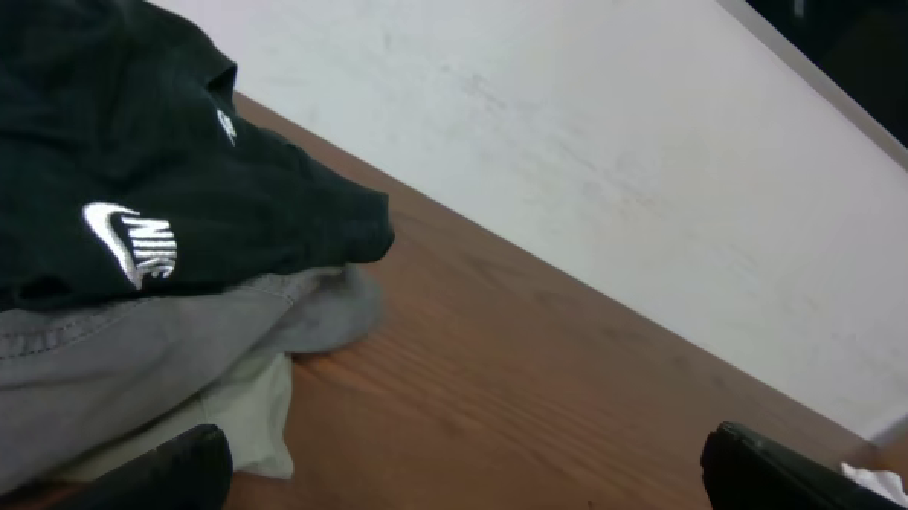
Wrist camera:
> With the gripper held fixed, is a leftward move what the black garment @ (x=110, y=127) needs to line up with it? (yes/no)
No.
> is the white fabric @ (x=243, y=403) on the right or left of the robot hand in this shot?
left
> Can you tell if the grey garment @ (x=84, y=371) is to the right of your hand? (yes/no)
No.
> Will the fingertips go beyond the grey garment @ (x=84, y=371) if the gripper is pushed forward 10 cm? (yes/no)
Yes.
> Avoiding the black garment @ (x=110, y=127): gripper up or down in frame?
down
